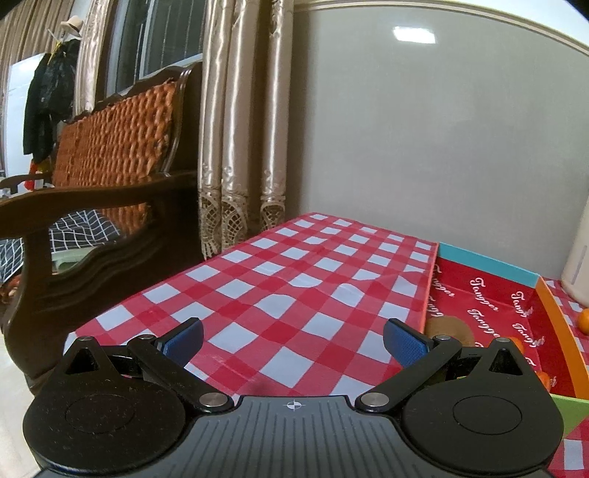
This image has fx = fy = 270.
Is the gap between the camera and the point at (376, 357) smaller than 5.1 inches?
no
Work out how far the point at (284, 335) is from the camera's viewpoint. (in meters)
0.242 meters
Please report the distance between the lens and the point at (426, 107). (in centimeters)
46.1 centimeters
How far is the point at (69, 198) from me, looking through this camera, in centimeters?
38.3 centimeters
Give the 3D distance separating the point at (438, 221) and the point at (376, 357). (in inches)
16.5 inches
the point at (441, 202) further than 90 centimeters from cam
no
